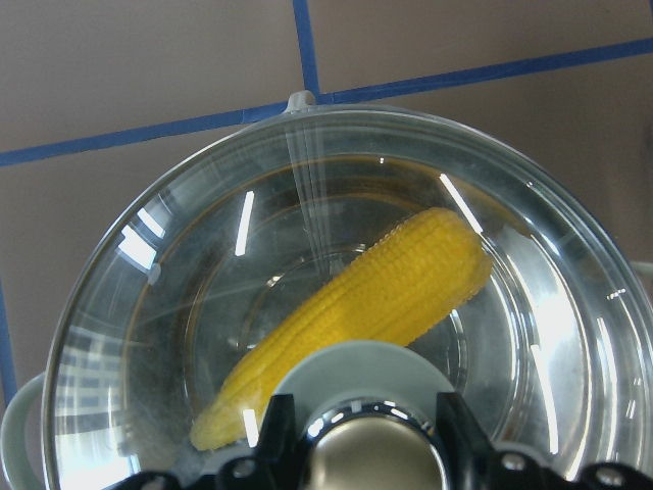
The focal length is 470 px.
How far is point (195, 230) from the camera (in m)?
0.220
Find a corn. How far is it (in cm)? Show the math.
Location: (430, 264)
Edges: (196, 447), (472, 232)
Apparent size = √((472 − 196)² + (447 − 232)²) = 350 px
Physical size ≈ 16.9 cm
Depth = focal length × physical size / apparent size = 470 × 16.9 / 350 = 22.7 cm
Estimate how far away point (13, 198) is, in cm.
32.7
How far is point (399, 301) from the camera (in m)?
0.226
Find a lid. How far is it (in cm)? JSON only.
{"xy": [139, 346], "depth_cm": 21.2}
